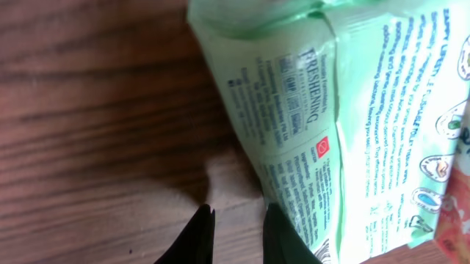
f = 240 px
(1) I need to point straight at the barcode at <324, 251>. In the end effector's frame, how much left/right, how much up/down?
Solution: right by 1.8 in / down by 1.3 in
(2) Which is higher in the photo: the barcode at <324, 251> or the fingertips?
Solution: the fingertips
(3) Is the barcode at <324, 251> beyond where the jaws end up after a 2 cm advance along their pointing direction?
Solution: no
